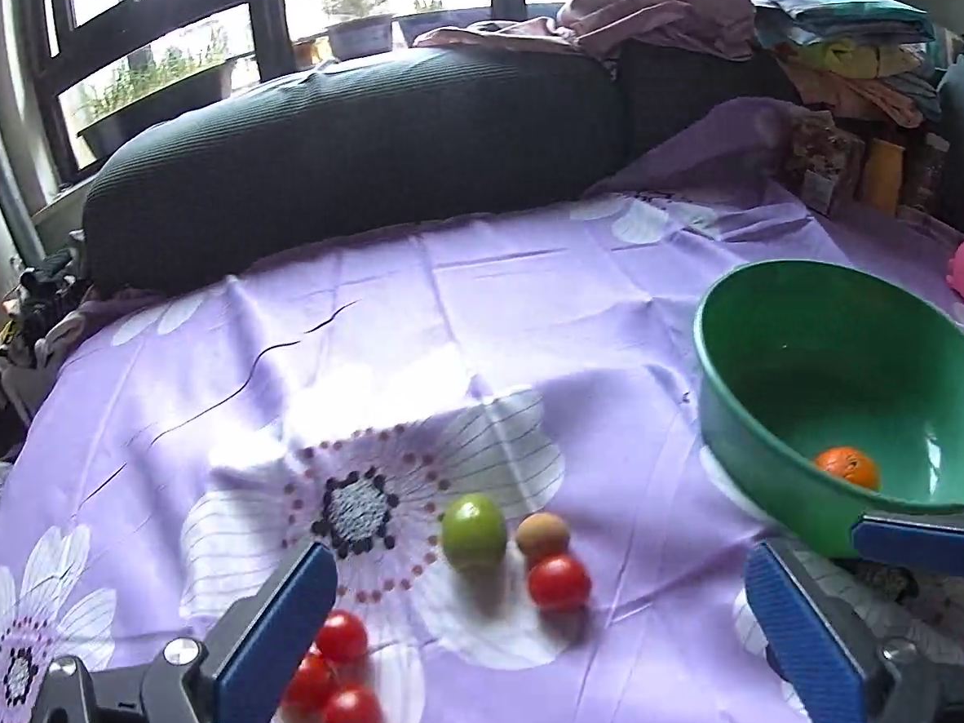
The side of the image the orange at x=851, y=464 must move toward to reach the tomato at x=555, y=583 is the left.
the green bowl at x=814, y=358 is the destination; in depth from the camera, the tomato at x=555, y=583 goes farther
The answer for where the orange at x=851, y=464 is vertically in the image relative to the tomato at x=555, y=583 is up.
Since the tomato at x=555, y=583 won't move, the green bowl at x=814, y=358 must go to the left in the image to meet it.
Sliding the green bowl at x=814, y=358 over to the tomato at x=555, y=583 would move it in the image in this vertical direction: down.
